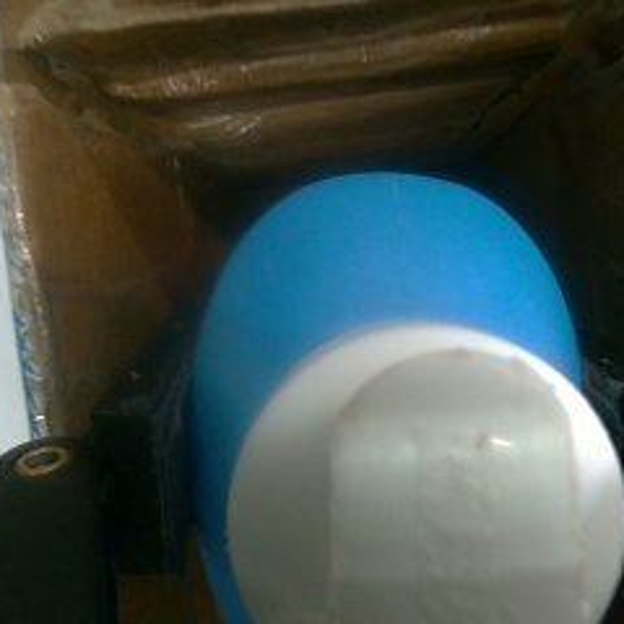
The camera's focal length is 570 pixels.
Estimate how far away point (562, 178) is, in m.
0.122
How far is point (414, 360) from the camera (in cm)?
6.3
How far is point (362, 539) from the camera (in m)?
0.056
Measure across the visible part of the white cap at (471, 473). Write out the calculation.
Actual size ≈ 4.2 cm
Edges: (235, 473), (620, 473)
Size in the image = 620 − 235 = 385 px
